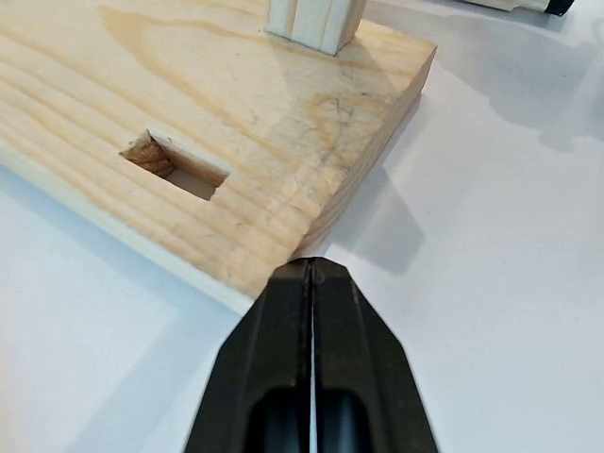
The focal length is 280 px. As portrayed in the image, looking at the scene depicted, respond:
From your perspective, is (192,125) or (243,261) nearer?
(243,261)

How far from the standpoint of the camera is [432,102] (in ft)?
0.556

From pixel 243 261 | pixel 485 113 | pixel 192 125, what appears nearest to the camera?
pixel 243 261

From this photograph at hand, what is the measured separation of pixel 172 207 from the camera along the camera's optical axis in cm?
9.7

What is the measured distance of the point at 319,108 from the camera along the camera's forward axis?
11.7 centimetres

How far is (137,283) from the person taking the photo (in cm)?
11.8

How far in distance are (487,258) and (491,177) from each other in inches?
1.80

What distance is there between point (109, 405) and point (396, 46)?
191mm

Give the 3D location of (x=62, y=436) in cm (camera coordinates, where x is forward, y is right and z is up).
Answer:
(9.6, -8.4, -6.4)

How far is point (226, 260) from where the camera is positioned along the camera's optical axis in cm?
8.9

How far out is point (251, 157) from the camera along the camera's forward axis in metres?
0.105

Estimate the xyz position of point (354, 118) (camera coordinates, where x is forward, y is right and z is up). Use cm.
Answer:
(11.7, 1.9, 5.3)

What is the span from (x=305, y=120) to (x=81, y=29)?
129 millimetres

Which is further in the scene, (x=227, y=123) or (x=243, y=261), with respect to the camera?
(x=227, y=123)

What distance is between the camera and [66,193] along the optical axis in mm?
107

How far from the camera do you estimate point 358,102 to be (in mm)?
123

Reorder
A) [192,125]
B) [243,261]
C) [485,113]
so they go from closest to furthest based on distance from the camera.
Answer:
[243,261]
[192,125]
[485,113]

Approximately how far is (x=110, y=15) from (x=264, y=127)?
0.116 m

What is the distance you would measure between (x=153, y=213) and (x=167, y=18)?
115mm

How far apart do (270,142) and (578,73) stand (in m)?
0.225

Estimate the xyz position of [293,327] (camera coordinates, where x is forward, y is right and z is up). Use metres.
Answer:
(0.063, -0.003, -0.018)

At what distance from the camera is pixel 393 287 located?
0.392ft

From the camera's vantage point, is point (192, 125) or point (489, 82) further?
point (489, 82)
